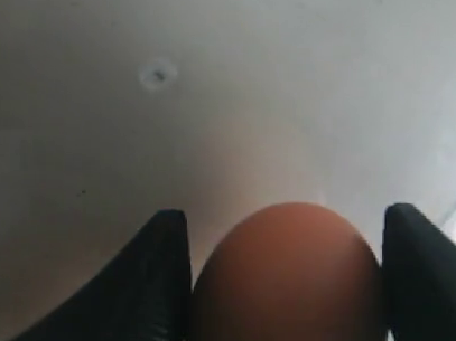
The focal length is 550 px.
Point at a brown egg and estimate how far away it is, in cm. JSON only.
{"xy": [287, 310], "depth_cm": 9.7}
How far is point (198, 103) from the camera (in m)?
0.126
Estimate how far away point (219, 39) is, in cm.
12.1
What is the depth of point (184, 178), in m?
0.133
